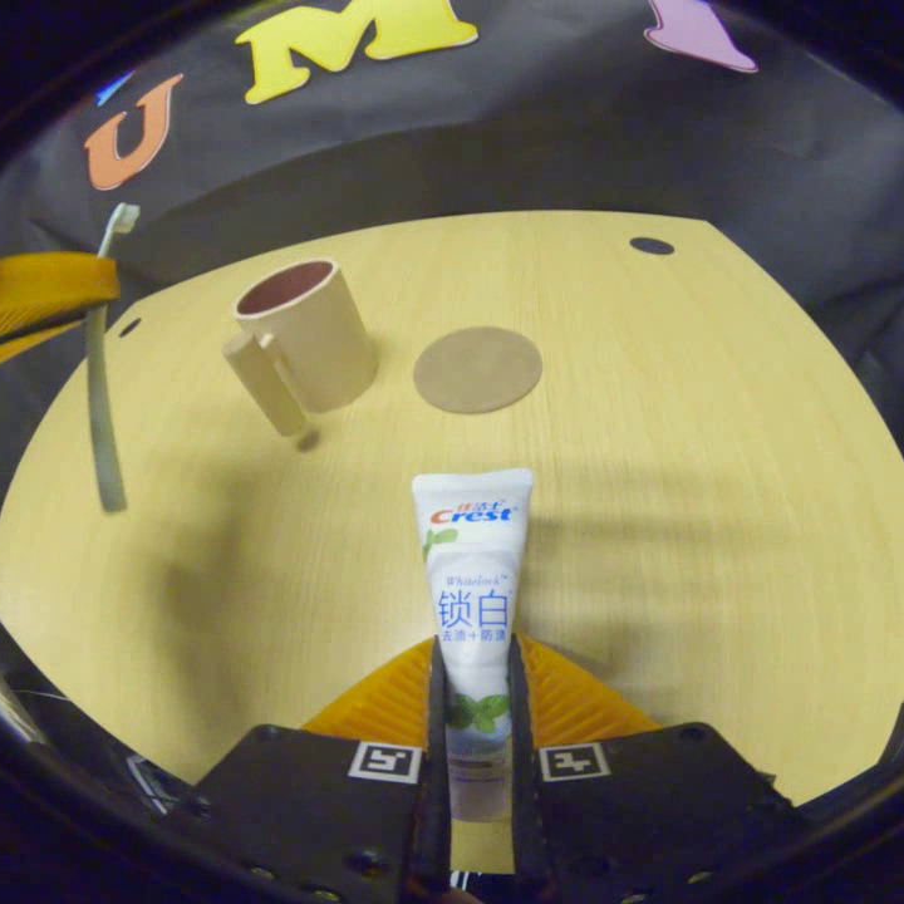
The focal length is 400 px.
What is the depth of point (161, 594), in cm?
19.9
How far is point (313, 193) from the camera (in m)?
0.43
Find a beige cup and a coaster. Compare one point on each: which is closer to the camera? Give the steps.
Beige cup: pixel (300, 353), depth: about 23.0 cm
Coaster: pixel (478, 368), depth: about 28.4 cm
Depths: 23.0 < 28.4
Answer: beige cup
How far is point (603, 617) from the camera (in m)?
0.18
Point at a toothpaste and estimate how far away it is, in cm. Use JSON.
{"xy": [467, 504], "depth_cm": 14.7}
